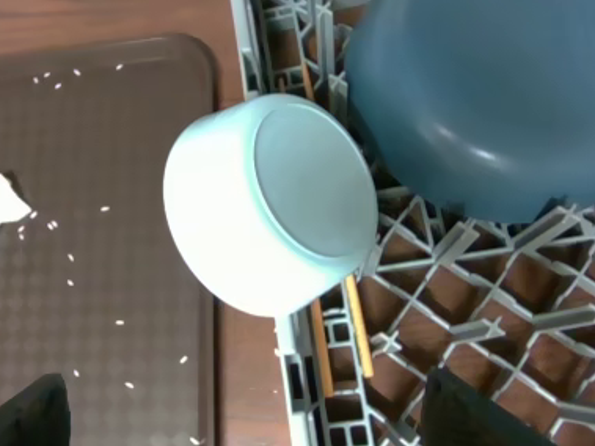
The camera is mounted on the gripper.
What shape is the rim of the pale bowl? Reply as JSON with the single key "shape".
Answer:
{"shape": "round"}
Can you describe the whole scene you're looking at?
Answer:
I'm looking down at a wooden surface with a dark brown tray on the left and a pale dish rack on the right. A pale bowl and a larger dark blue one are in the rack, and a pair of thin wooden sticks can be seen in its narrow side section. The dark tips of my gripper show at the bottom of the view.
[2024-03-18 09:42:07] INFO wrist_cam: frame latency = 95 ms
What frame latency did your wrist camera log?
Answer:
95 ms
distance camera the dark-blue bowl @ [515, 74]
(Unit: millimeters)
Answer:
296 mm.
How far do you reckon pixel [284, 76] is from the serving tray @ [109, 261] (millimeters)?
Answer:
204 mm.
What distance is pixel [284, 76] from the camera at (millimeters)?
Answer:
412 mm.
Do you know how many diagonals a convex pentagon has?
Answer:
A convex pentagon has five diagonals.
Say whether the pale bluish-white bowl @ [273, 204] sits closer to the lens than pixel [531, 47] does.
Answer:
Yes.
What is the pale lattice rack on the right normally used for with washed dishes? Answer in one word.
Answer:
Drying
